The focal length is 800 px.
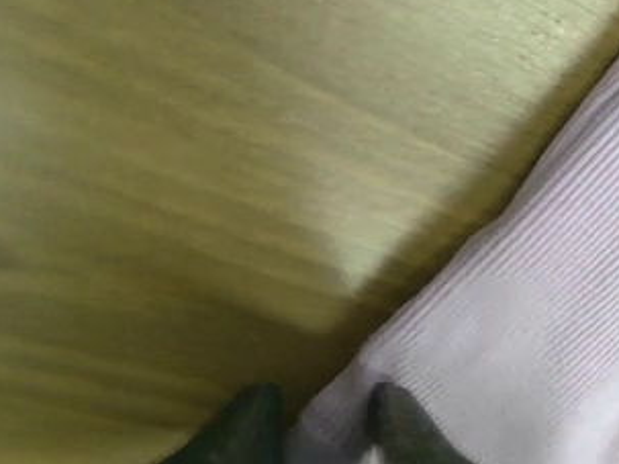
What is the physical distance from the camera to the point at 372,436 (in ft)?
0.49

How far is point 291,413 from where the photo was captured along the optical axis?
153mm

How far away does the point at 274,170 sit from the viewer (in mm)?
135

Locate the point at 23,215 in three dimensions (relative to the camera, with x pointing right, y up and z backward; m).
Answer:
(-0.045, 0.002, -0.130)

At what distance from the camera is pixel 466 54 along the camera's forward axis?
135 millimetres

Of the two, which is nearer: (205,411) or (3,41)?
(3,41)

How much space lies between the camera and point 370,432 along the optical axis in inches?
5.92

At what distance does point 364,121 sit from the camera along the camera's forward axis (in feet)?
0.44

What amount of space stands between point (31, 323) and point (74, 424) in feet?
0.07

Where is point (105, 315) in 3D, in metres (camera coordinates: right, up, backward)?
(-0.035, -0.015, -0.138)

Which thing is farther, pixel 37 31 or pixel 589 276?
pixel 589 276

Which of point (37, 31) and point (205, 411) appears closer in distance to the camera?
point (37, 31)

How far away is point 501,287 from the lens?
0.15 meters

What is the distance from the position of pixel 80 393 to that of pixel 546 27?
0.336 feet

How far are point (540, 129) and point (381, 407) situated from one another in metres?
0.06

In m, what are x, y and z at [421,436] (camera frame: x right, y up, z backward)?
(0.016, -0.028, -0.108)

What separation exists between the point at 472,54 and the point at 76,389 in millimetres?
90

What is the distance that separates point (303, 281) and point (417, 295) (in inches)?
0.86

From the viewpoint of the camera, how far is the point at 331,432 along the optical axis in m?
0.15

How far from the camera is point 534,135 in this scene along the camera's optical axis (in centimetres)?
14.2

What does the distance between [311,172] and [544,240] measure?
0.04m
